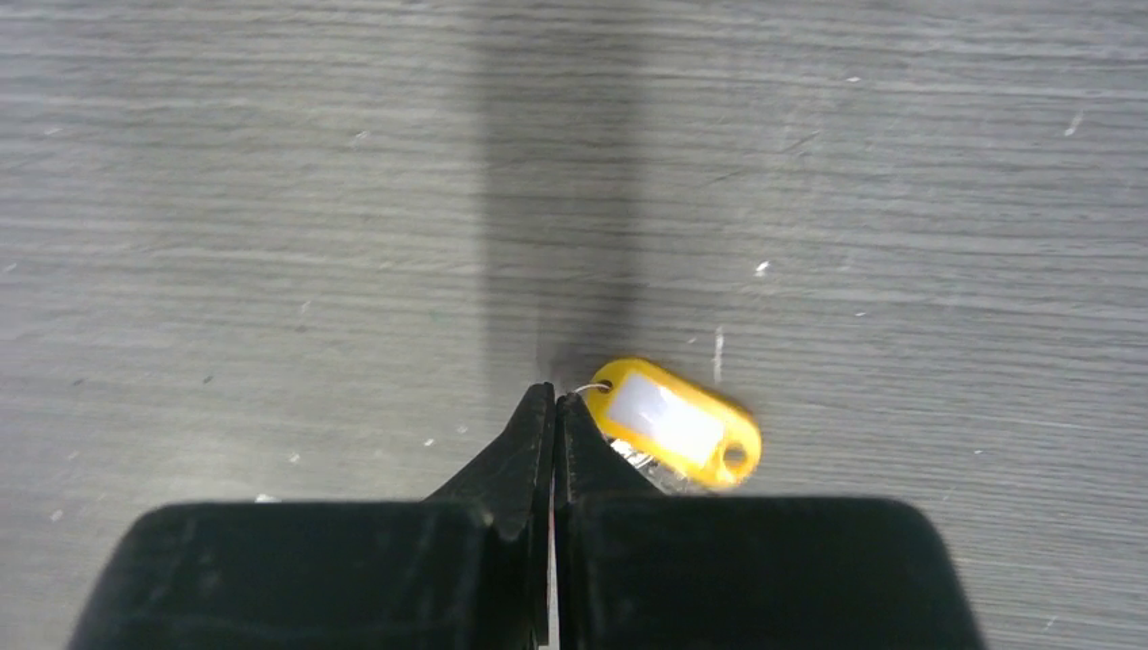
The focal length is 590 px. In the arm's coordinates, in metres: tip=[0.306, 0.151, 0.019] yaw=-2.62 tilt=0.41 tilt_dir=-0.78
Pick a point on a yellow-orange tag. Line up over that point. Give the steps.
Yellow-orange tag: at (655, 412)
Where the gripper would land: (558, 387)
Offset right in the image: about 0.026 m
Offset up in the image: about -0.003 m
Image right, in the arm's axes = (cos(yaw), sin(yaw)) = (cos(-2.62), sin(-2.62)) = (-0.867, -0.498)
Image up, in the arm's axes = (-sin(yaw), cos(yaw)) = (0.498, -0.867)
Move = offset right * image right + offset up * image up = 0.026 * (-0.867, -0.498) + (-0.003) * (0.498, -0.867) = (-0.024, -0.010) m
Target = tip + move = (0.306, 0.151) + (-0.024, -0.010) = (0.282, 0.141) m
Distance to move = sqrt((-0.024)^2 + (-0.010)^2) = 0.026 m
Lined up to begin with (within 0.02 m)? 0.026 >= 0.02, so no
